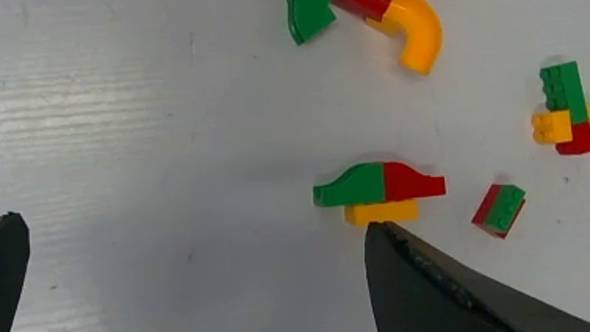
If the arm must grab whichever item is horizontally nearer the left edge of the image, which does it take, the curved yellow brick at (410,13) or the green lego at (309,3)?
the green lego
A bar sliding in from the left side of the image would reach which one last, the curved yellow brick at (410,13) or the green lego at (309,3)?
the curved yellow brick
